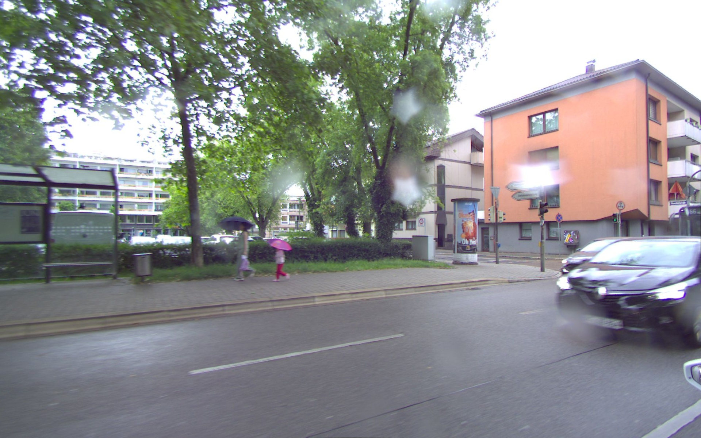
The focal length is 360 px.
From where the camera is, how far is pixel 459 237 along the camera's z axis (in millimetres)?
18072

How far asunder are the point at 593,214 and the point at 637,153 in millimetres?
4477

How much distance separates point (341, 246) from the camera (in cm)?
1619

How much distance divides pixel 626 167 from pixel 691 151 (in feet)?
43.0

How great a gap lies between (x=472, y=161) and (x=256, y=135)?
32033 mm

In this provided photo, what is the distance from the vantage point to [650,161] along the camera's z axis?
24.8m

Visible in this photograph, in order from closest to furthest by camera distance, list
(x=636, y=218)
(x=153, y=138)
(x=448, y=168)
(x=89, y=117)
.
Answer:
(x=89, y=117) → (x=153, y=138) → (x=636, y=218) → (x=448, y=168)

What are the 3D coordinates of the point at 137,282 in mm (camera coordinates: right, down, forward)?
(-5441, 1468, 9054)

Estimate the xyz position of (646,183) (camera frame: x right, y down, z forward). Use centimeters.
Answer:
(2044, -260, 2505)

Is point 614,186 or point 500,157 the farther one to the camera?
point 500,157

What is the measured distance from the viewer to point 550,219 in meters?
27.8

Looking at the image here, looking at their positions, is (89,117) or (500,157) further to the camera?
(500,157)

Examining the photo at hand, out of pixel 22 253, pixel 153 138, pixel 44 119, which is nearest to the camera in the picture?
pixel 44 119

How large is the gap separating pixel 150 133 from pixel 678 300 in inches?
611

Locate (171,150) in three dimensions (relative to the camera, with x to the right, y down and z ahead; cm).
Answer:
(-691, -259, 1363)

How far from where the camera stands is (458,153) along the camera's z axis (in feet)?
132

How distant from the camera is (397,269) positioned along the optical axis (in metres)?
12.4

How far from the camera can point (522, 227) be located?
29.8 m

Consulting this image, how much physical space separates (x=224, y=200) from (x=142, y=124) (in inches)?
1302

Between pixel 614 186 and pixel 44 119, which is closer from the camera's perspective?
pixel 44 119

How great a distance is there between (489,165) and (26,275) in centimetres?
3071

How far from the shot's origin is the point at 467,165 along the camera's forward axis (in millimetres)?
40777

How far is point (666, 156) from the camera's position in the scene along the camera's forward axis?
2896 centimetres
